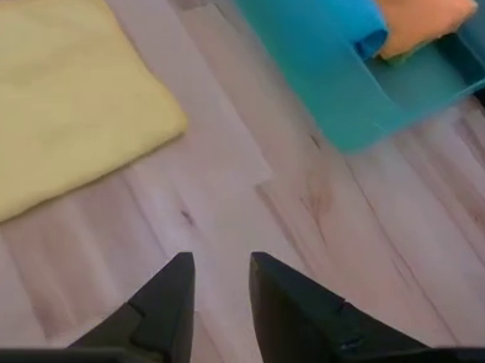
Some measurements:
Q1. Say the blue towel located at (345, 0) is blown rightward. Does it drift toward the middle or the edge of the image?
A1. The edge.

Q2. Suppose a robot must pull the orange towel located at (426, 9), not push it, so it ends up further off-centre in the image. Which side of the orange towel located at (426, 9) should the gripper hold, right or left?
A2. Right.

